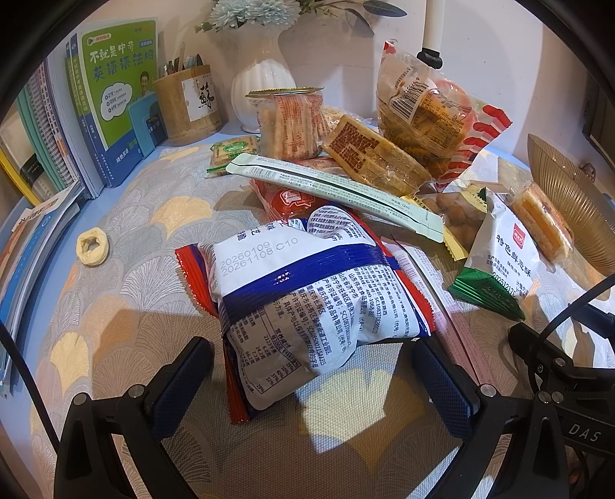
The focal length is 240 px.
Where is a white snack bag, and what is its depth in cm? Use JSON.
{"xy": [300, 295], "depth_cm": 8.1}
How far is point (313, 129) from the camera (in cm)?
17.2
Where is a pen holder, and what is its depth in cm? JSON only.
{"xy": [186, 99], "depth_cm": 24.6}
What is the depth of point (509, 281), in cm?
9.0
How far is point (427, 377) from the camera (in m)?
0.081
